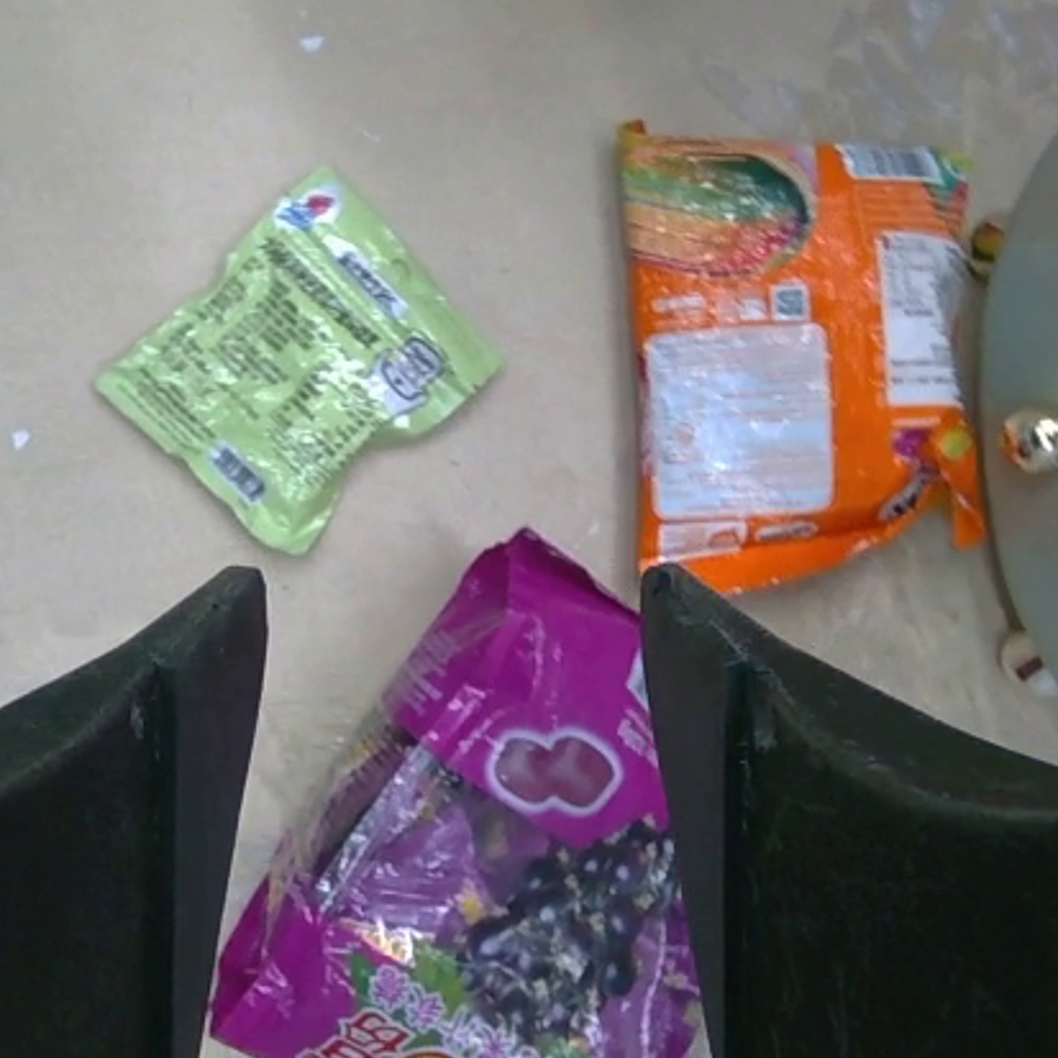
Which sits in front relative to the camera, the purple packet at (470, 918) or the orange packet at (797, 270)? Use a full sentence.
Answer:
The purple packet at (470, 918) and the orange packet at (797, 270) differ in depth, and the closer of them is the purple packet.
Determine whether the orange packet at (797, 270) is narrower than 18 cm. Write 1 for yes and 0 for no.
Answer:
1
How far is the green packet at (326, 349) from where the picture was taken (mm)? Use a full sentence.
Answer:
The depth of the green packet at (326, 349) is 326 mm.
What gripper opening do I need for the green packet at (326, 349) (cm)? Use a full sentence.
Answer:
The real-world width of the green packet at (326, 349) is close to 7.2 cm.
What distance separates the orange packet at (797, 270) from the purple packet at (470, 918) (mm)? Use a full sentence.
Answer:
The actual distance between the orange packet at (797, 270) and the purple packet at (470, 918) is close to 226 mm.
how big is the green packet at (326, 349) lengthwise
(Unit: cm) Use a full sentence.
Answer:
Physically, the green packet at (326, 349) is about 10.2 cm in length.
